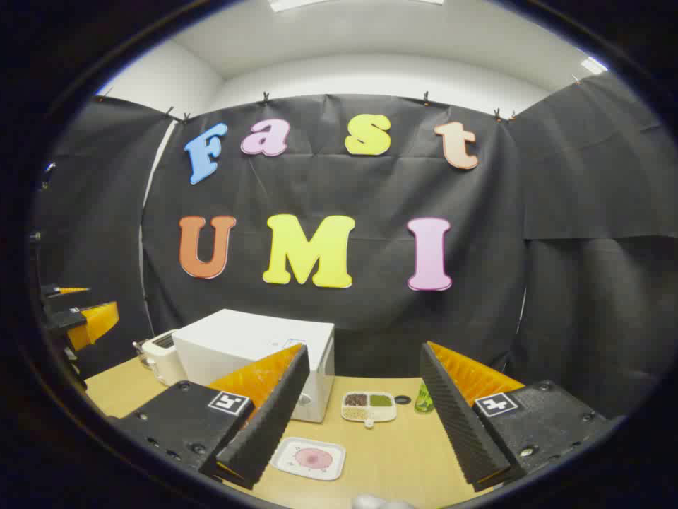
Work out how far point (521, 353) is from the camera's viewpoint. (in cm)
65.1
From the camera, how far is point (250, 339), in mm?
542
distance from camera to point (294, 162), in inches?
34.5
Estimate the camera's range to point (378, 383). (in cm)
66.0
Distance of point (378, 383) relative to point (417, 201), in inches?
31.0
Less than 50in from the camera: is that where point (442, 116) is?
Yes
